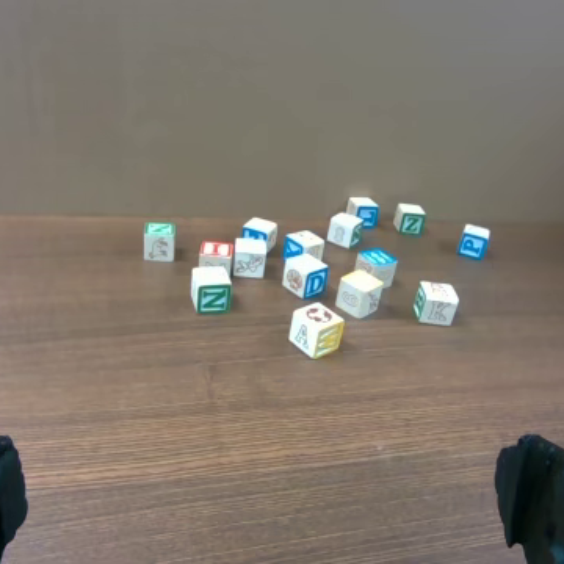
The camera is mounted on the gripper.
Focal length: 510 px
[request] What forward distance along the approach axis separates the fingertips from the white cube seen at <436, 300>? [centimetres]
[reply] 33.4cm
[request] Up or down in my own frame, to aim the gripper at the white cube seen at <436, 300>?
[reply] down
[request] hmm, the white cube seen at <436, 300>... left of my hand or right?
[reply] right
